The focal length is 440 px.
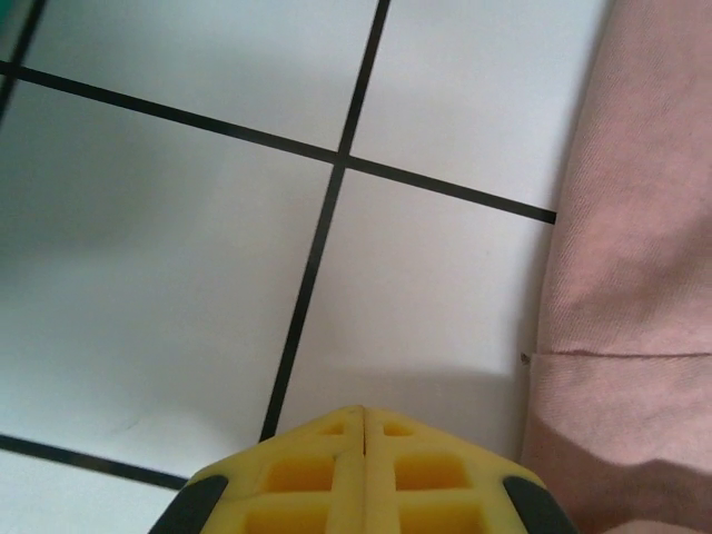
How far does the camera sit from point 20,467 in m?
0.116

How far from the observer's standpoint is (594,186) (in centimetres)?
13.6

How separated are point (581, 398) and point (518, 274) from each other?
0.132 ft

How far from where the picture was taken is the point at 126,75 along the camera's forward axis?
0.130 m

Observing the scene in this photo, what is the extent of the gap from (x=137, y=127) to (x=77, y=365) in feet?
0.229

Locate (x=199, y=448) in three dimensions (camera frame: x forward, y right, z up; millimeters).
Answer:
(119, -42, -49)

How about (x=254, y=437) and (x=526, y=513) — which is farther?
(x=254, y=437)

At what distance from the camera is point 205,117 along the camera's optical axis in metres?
0.130

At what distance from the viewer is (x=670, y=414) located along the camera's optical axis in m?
0.130

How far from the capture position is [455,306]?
0.129 metres

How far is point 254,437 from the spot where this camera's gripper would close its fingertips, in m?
0.042

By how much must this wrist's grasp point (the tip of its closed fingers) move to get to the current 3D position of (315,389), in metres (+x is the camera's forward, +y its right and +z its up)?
(0.030, -0.012, 0.000)

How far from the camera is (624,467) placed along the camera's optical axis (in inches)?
4.93

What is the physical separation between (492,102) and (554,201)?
3.7 cm

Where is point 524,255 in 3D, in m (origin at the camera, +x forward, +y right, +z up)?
(0.133, 0.052, 0.004)

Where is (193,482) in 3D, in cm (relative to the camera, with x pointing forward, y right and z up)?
(6.3, -2.3, -3.1)

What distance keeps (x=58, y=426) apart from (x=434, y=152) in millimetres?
132

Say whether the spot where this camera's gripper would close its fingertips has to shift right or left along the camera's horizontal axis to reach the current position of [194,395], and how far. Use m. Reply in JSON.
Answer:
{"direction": "left", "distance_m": 0.046}

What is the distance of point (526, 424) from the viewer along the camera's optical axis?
12.7 cm

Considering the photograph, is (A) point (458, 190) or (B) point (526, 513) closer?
(B) point (526, 513)

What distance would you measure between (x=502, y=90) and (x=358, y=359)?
95 mm

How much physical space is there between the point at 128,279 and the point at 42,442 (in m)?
0.048

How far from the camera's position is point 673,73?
143mm

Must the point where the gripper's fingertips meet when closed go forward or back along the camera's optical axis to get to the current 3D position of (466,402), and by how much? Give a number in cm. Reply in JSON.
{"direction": "forward", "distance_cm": 3.2}
